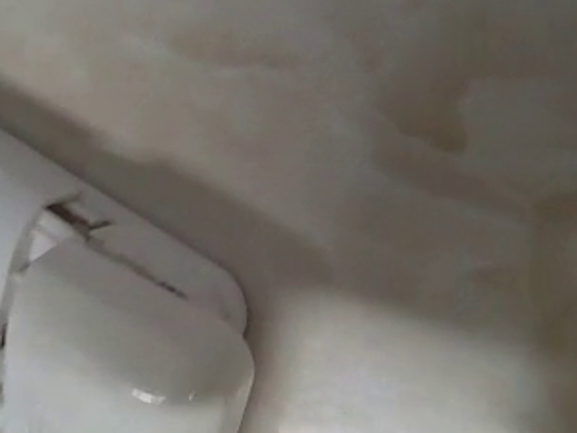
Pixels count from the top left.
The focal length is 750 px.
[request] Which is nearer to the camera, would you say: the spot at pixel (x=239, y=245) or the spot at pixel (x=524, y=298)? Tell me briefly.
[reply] The spot at pixel (x=524, y=298).
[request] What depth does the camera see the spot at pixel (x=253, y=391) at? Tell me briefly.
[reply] Approximately 12.5 cm.
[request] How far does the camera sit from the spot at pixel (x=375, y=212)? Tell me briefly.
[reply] 10.8 cm or so.
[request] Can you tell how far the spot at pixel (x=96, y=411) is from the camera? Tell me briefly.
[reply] About 11.5 cm.
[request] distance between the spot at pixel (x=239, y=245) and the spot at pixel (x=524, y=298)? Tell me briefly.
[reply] Roughly 4.5 cm in a straight line.
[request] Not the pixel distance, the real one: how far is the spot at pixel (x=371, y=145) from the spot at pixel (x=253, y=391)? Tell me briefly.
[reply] 4.7 cm or so.
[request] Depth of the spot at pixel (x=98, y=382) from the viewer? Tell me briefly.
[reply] Somewhere near 11.4 cm.
